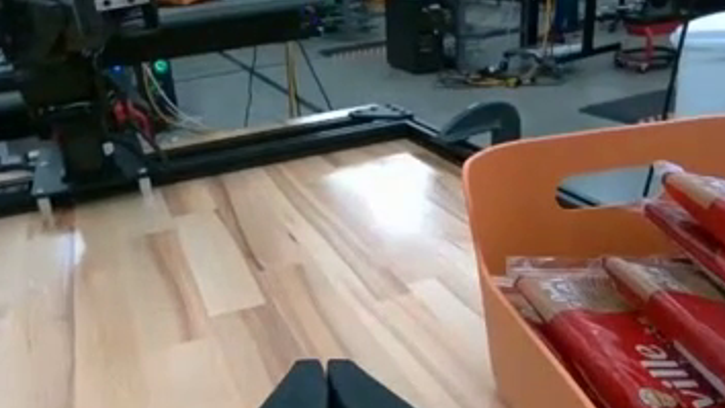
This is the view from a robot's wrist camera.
the point at x=218, y=374 distance from lens (cm):
38.7
estimated depth of the point at x=193, y=154 (cm):
76.7
the point at x=515, y=74/the point at x=615, y=347 closer to camera:
point at x=615, y=347
closer: the point at x=349, y=160 or the point at x=451, y=390:
point at x=451, y=390
depth at the point at x=562, y=1 (cm):
458.1
dist the point at x=515, y=74 to the point at x=615, y=347 (cm):
433.6
est. distance the point at x=218, y=374 to the point at x=562, y=1 (cm):
460.8
